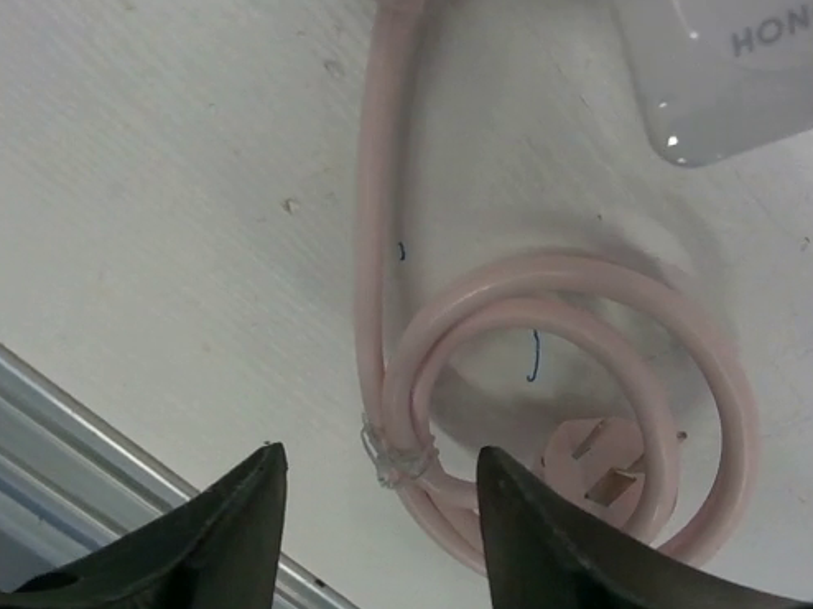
Query: A robot ignoring depth compares the image sizes of the aluminium rail at column 12, row 404 and the white HONOR charger at column 759, row 48. Would it underestimate or overestimate the true size of the white HONOR charger at column 759, row 48 relative to the aluminium rail at column 12, row 404?
Result: Overestimate
Query: If the gripper were directly over the aluminium rail at column 12, row 404 but should be over the white HONOR charger at column 759, row 48, which way should it shift to correct the error, right or left?
Result: Right
Query: Suppose a sound pulse were emitted from the camera. Which would it hit later, the white HONOR charger at column 759, row 48 or the aluminium rail at column 12, row 404?
Result: The aluminium rail
Query: If the photo were flipped upside down, which of the white HONOR charger at column 759, row 48 or the aluminium rail at column 12, row 404 would end up nearer the top edge?
Result: The aluminium rail
Query: A person faces the camera. To push the white HONOR charger at column 759, row 48 toward the aluminium rail at column 12, row 404, which way should they slide it, their left or right?
Result: Right
